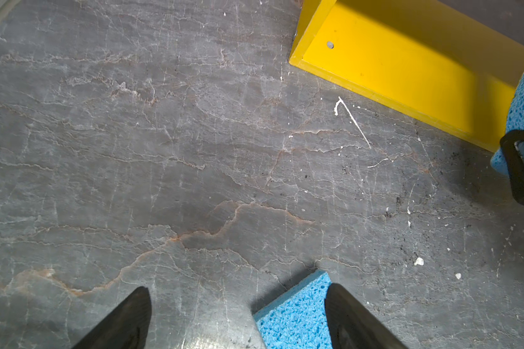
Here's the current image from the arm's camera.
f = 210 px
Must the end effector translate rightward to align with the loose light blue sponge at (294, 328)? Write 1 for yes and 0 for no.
1

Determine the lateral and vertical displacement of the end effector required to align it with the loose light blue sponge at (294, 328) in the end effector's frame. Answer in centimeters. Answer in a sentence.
In the end effector's frame, pointing the fingers straight at the loose light blue sponge at (294, 328) calls for a shift of 4.8 cm right and 9.7 cm down.

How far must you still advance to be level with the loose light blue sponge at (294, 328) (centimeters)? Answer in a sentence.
The remaining forward travel before the fingers are even with the loose light blue sponge at (294, 328) is 4.6 cm.

